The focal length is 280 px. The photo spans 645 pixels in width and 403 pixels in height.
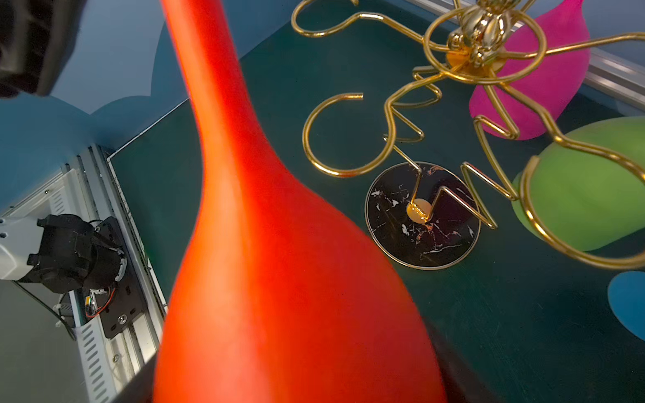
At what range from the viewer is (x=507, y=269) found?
1.308 ft

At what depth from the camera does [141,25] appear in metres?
0.51

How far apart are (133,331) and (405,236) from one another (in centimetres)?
44.1

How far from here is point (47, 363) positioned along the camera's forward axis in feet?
1.41

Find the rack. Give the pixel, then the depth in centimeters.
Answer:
(481, 31), 16.2 centimeters

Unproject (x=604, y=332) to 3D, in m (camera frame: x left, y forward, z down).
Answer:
(-0.318, 0.364, 0.137)

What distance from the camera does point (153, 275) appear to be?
46.4cm

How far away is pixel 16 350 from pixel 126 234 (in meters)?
0.23

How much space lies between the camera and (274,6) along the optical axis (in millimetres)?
653

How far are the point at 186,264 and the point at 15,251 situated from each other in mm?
411

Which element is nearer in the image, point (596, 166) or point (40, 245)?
point (596, 166)

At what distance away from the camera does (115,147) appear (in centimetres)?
64.4

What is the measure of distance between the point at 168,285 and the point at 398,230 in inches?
14.87

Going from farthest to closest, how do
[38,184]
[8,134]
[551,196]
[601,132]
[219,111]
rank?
[38,184], [8,134], [551,196], [601,132], [219,111]

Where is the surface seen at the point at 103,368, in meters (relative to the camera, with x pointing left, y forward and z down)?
(0.332, 0.416, 0.234)

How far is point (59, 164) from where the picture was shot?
585 millimetres

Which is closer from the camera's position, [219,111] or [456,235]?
[219,111]

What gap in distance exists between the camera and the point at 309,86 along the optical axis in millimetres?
571
